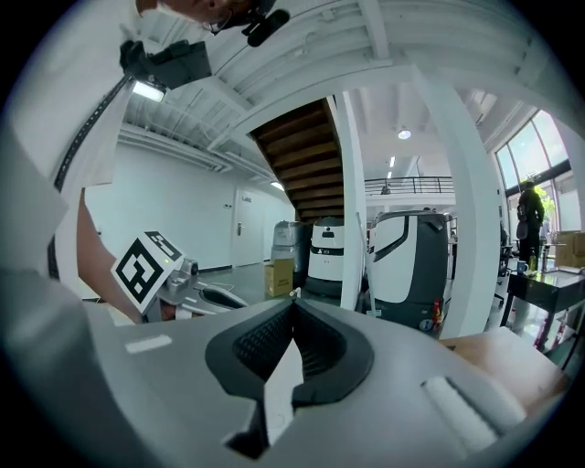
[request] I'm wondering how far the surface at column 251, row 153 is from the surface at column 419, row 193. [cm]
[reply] about 558.0 cm
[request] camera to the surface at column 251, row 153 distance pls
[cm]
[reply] about 248.9 cm
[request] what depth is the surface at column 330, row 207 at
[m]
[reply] about 2.721 m
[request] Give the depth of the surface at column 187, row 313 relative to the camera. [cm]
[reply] about 11.9 cm
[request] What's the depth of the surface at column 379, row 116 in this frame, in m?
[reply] about 3.371 m
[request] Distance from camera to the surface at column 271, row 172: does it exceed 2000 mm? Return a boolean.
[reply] true
